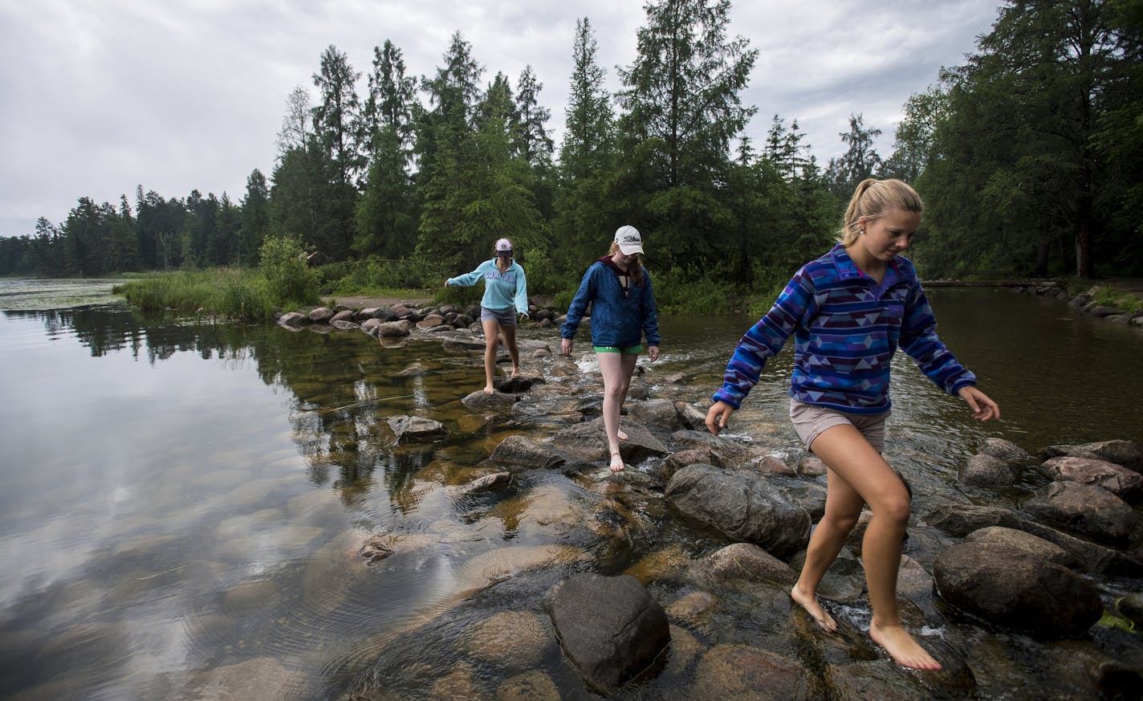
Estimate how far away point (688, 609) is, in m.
3.240
